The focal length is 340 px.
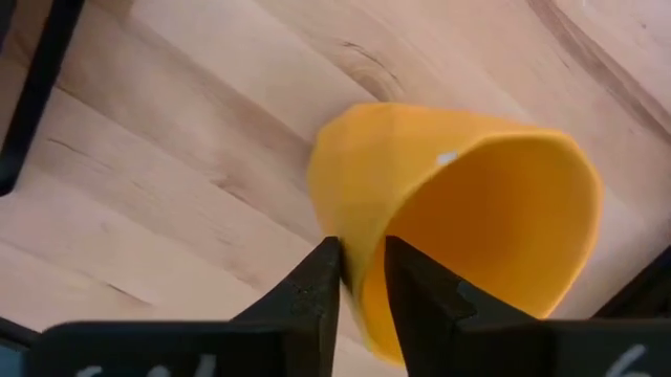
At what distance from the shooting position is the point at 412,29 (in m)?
0.17

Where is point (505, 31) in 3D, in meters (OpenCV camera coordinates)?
(0.087, -0.081, 0.173)

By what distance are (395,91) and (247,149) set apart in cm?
8.5

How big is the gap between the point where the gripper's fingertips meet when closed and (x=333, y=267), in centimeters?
2.9

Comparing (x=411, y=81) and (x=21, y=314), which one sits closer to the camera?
(x=411, y=81)

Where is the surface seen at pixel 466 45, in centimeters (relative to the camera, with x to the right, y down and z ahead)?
(6.7, -7.4, 17.4)

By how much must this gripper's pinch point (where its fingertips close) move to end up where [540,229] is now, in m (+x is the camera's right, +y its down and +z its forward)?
(0.066, -0.004, 0.018)

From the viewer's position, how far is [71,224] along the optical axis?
0.19 meters

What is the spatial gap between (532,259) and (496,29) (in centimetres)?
11.7

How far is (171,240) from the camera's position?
198 millimetres

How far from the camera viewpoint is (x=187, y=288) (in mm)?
208

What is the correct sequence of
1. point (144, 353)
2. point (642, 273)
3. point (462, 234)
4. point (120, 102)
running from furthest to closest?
point (642, 273) > point (120, 102) > point (462, 234) > point (144, 353)

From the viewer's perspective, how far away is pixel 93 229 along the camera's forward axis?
0.635 ft

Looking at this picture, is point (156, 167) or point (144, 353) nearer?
point (144, 353)

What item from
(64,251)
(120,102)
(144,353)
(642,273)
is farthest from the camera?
(642,273)

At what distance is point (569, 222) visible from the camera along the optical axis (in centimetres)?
11.9

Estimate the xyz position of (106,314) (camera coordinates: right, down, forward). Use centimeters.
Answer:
(-14.4, 7.8, 21.1)

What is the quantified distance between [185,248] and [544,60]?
22.6 centimetres

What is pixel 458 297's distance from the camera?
6.6 centimetres

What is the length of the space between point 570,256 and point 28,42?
25.2 centimetres

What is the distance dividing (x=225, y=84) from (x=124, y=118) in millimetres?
57

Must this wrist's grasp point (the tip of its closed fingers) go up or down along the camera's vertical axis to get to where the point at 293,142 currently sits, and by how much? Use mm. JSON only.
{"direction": "up", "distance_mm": 44}

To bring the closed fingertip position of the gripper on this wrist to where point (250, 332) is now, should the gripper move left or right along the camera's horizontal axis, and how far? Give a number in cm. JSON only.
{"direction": "left", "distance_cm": 1.9}

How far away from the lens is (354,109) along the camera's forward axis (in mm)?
172

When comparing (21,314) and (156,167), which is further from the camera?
(21,314)

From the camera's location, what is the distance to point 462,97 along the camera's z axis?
0.18 m

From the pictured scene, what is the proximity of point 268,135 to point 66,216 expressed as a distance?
0.407 ft
